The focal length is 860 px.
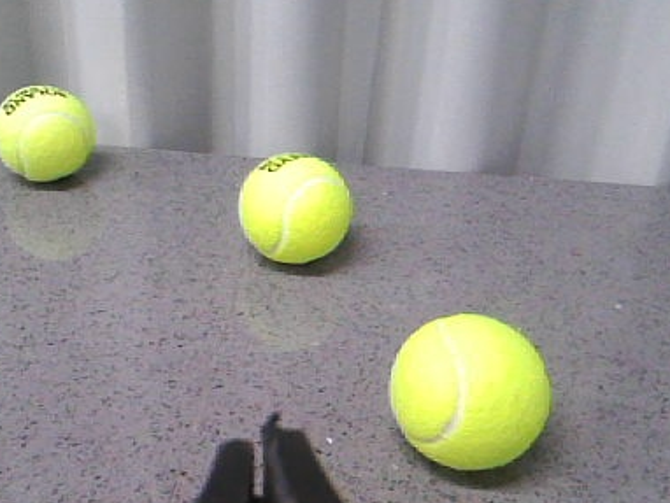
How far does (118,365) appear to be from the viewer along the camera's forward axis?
43.2 centimetres

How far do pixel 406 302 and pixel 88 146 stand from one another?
0.848 feet

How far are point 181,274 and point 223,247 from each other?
0.131ft

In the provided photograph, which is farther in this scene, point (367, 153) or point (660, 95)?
point (367, 153)

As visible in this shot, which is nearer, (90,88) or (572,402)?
(572,402)

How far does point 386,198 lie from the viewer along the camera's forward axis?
61.4 centimetres

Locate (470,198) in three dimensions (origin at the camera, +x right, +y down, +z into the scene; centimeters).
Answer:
(9.5, -3.7, 62.3)

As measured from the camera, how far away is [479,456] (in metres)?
0.366

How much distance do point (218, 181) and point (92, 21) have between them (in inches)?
5.99

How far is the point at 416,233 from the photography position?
0.572 m

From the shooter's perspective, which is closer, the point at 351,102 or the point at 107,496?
the point at 107,496

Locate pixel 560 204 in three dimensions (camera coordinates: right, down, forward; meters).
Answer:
(0.156, -0.033, 0.623)

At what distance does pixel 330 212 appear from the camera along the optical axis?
49.9 centimetres

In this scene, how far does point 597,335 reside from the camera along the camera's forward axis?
487 mm

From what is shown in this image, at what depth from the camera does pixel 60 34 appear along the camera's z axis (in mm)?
653

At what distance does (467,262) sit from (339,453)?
193 mm

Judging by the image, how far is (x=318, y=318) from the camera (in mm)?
480

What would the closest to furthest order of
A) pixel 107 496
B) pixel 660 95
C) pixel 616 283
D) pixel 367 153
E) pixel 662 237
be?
pixel 107 496 → pixel 616 283 → pixel 662 237 → pixel 660 95 → pixel 367 153

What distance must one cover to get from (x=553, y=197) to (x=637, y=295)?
5.00 inches

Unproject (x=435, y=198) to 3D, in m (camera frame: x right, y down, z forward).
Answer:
(0.070, -0.037, 0.619)

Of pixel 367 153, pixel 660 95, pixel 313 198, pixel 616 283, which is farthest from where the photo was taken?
pixel 367 153

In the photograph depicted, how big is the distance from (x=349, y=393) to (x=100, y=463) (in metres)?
0.126

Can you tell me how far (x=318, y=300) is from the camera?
49.6 centimetres
